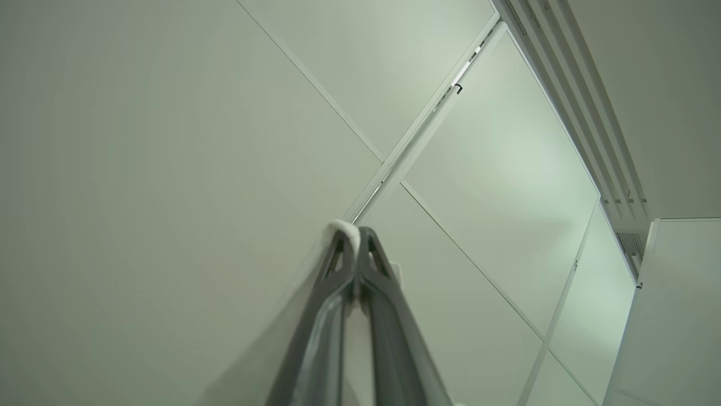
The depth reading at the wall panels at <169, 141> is 44.0cm.
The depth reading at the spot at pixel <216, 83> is 46.8cm.
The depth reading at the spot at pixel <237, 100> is 48.4cm.
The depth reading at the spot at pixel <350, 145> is 58.6cm.
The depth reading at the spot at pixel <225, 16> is 47.2cm.
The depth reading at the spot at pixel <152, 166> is 43.1cm.
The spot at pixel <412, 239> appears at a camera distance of 65.9cm.
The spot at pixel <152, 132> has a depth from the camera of 42.9cm.
